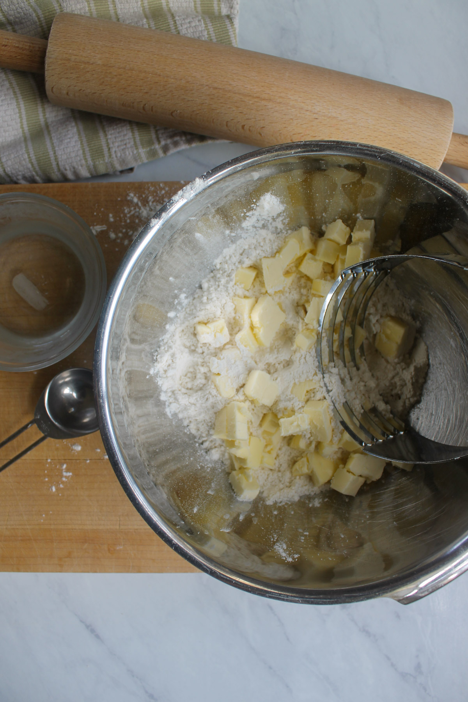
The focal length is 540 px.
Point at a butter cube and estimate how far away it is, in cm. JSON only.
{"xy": [266, 319], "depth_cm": 29.6}
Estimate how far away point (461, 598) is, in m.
0.357
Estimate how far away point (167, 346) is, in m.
0.299
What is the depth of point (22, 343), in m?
0.333
